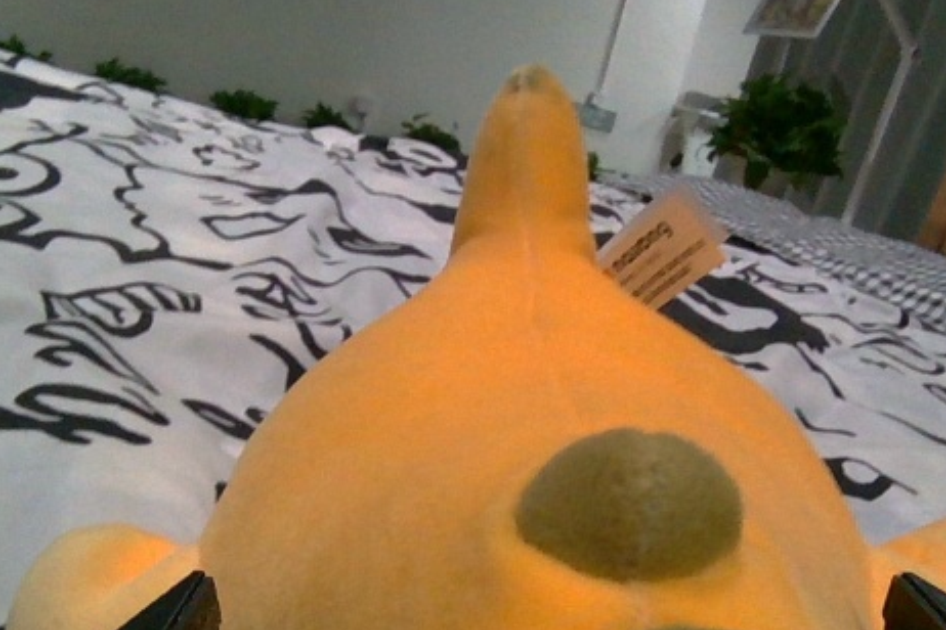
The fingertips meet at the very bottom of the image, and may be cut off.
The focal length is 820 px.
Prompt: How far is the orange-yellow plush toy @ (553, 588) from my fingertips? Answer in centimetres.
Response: 2.0 cm

